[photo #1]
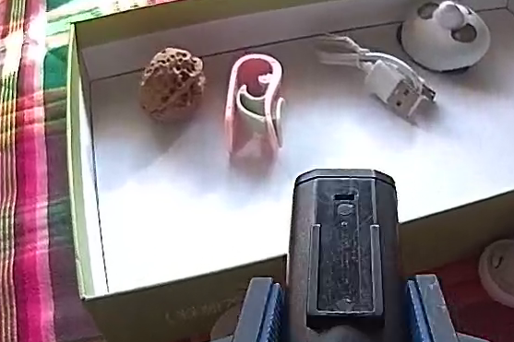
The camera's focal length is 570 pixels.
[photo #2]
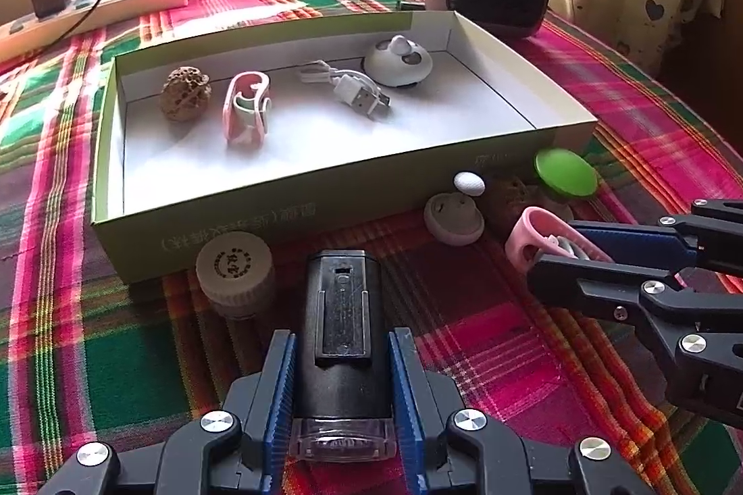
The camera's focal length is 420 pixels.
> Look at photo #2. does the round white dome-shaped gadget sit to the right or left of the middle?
Left
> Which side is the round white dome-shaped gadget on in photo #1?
Right
